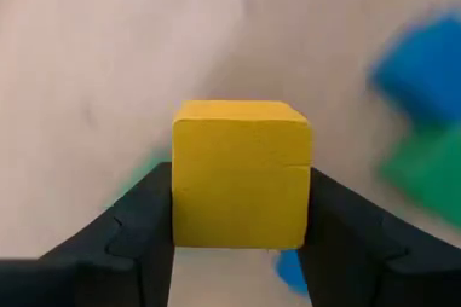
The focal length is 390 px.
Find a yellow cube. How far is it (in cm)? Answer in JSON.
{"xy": [241, 139], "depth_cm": 8.2}
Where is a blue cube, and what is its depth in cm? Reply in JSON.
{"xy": [439, 73], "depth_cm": 14.0}
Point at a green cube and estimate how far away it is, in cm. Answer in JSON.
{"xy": [442, 168], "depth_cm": 14.1}
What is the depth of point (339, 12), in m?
0.168
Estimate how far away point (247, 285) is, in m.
0.176
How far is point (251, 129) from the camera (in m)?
0.082
